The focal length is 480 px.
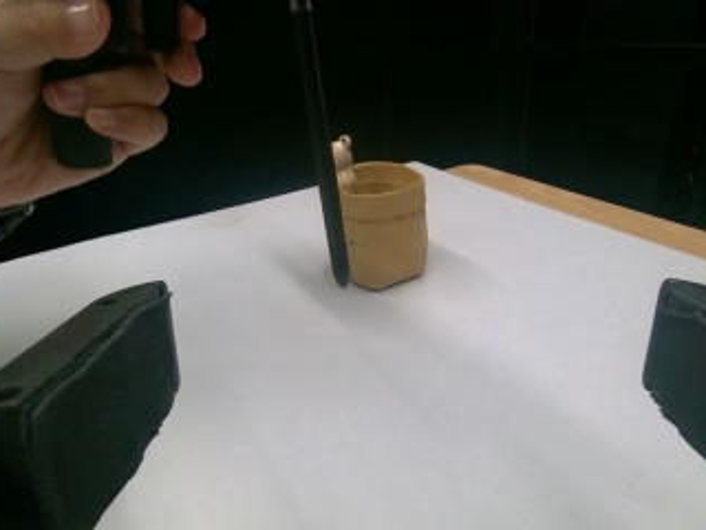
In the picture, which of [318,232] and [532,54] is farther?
[532,54]

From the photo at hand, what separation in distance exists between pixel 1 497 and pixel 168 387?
30mm

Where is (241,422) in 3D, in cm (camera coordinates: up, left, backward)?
(-8.3, 5.9, -25.4)

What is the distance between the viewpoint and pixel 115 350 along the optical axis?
0.071 m

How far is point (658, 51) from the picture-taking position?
1.068 metres

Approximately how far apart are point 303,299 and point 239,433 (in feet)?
0.431

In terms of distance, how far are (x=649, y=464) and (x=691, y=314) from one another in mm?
181

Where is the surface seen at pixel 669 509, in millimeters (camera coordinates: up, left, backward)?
(-100, -130, -192)

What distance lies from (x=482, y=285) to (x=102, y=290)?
303 millimetres

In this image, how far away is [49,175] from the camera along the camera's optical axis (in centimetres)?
23.6

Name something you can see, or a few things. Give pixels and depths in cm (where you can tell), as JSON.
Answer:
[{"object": "brush handle", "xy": [321, 155]}, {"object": "small tan cup", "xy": [384, 221], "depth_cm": 33.6}]

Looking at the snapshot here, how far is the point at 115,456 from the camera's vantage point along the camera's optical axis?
0.232 ft

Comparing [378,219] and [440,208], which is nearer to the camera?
[378,219]

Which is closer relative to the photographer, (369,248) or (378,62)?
(369,248)

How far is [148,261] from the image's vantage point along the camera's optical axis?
0.436 metres

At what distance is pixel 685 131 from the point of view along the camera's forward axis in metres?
1.298

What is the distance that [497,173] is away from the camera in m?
0.653

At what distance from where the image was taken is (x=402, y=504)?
0.204m
